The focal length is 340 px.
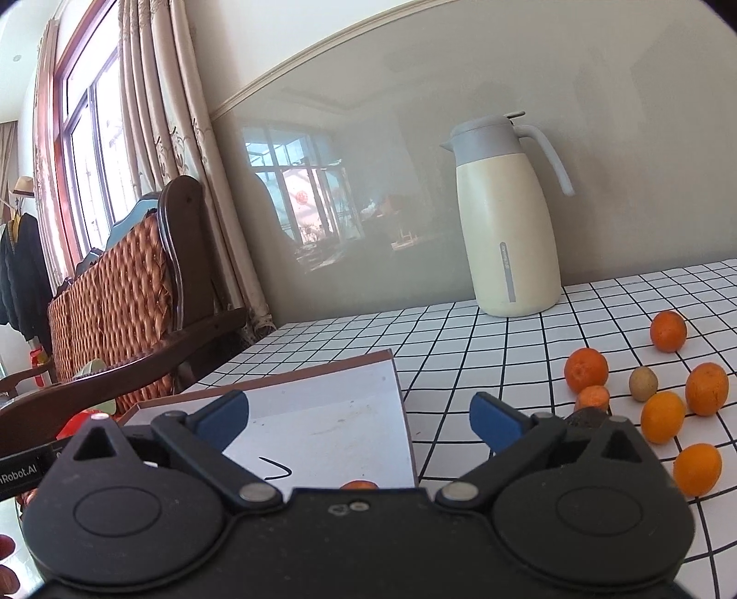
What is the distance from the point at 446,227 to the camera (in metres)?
0.568

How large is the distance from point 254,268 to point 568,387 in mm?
680

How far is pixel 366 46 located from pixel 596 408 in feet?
2.178

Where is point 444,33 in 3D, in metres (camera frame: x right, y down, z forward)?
(0.147, -0.488, 0.438)

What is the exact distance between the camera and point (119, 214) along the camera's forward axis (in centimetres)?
121.7

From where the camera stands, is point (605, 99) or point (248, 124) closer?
point (605, 99)

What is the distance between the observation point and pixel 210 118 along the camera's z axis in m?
0.692

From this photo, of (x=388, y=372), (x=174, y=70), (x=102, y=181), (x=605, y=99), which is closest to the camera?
(x=388, y=372)

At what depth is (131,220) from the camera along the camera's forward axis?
2.507 ft

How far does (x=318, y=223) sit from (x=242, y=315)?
0.263 meters

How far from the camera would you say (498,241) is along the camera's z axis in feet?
1.329

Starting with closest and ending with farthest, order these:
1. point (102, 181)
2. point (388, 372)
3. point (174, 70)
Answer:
point (388, 372)
point (174, 70)
point (102, 181)

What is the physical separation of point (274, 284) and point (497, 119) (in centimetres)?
58.1

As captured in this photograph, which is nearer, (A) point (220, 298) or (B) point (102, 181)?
(A) point (220, 298)

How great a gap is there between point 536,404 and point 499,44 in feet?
1.827

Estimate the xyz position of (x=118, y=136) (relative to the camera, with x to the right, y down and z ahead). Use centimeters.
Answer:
(-108.5, -79.5, 110.4)

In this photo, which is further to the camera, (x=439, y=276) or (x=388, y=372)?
(x=439, y=276)

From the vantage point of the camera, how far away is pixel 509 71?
0.423 metres

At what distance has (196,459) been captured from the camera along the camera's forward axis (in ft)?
0.211

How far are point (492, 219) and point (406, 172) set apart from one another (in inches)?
8.80

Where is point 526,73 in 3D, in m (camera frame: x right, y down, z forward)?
(0.271, -0.392, 0.412)

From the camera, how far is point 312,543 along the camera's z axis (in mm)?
45

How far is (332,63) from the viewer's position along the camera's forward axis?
0.540 meters
